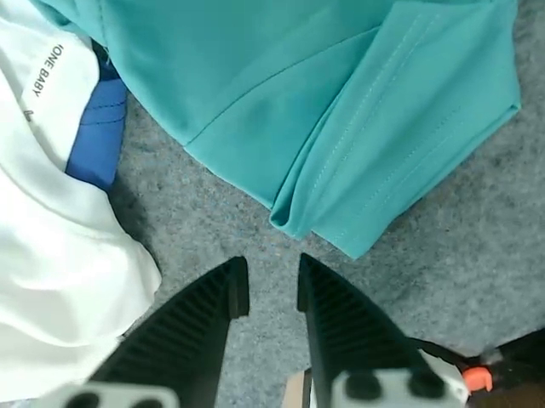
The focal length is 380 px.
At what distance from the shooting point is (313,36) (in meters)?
0.16

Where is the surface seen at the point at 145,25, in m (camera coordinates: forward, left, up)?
(0.143, 0.047, 0.067)

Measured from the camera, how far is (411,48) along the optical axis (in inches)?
6.48

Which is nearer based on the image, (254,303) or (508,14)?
(508,14)

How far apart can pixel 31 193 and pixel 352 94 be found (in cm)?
14.3

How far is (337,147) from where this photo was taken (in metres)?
0.18

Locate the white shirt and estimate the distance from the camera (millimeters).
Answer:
(51, 256), 168 millimeters

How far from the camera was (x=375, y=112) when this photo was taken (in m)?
0.17

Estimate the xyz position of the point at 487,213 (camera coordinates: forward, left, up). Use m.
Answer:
(0.207, -0.116, -0.005)

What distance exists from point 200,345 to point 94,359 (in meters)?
0.15

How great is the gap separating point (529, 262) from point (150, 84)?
0.22 metres

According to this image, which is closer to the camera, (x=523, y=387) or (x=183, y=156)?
(x=183, y=156)

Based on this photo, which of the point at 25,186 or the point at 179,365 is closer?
the point at 179,365

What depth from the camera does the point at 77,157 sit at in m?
0.17

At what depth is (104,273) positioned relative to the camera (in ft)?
0.57

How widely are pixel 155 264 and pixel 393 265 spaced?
134mm

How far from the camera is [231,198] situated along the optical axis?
0.20 m

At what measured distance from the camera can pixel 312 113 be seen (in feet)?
0.57
